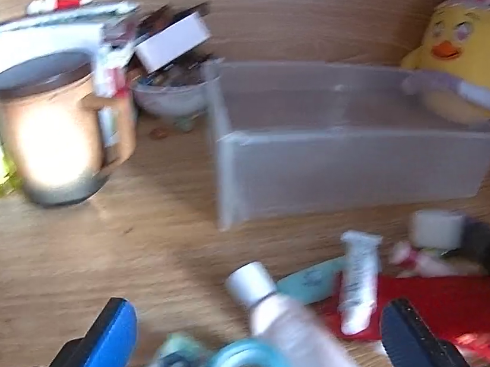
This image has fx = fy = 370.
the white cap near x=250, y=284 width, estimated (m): 0.025
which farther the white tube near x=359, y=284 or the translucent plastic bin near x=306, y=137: translucent plastic bin
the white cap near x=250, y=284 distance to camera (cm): 20.8
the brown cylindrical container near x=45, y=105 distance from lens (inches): 8.6
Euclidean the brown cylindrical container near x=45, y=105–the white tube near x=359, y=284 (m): 0.236
